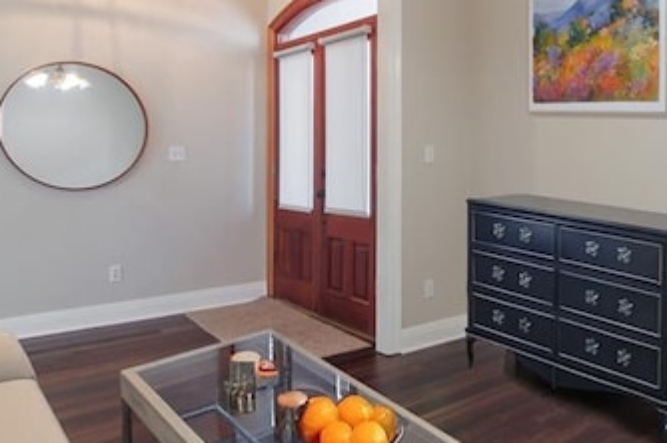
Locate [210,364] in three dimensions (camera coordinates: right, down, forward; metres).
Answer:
(-0.46, 0.56, 2.49)

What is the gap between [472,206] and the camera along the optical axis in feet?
10.5

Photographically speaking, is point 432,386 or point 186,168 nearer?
point 432,386

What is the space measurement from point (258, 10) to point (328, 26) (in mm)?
861

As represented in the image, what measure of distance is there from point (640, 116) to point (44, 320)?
156 inches

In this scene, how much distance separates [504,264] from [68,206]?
3017 millimetres

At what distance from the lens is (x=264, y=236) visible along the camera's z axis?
202 inches

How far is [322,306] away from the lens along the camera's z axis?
4.49 metres

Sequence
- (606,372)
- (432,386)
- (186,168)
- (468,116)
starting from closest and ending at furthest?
1. (606,372)
2. (432,386)
3. (468,116)
4. (186,168)

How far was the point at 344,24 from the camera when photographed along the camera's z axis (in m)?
4.08

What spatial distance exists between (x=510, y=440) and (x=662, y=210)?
4.33ft

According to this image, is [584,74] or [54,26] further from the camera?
[54,26]

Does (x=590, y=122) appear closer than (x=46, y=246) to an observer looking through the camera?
Yes

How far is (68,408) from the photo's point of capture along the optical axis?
3145mm

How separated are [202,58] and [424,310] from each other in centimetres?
263

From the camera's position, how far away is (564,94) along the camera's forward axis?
305 cm

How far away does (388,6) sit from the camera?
3401 mm

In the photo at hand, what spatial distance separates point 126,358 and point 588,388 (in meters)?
2.66

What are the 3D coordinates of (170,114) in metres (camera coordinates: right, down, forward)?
(-1.18, -0.83, 4.61)

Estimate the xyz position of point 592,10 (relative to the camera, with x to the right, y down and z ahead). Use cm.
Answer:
(140, -115, 282)

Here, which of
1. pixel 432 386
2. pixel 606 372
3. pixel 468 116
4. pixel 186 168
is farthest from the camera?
pixel 186 168

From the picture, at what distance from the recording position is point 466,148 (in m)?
3.79

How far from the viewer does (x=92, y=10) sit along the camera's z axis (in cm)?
427
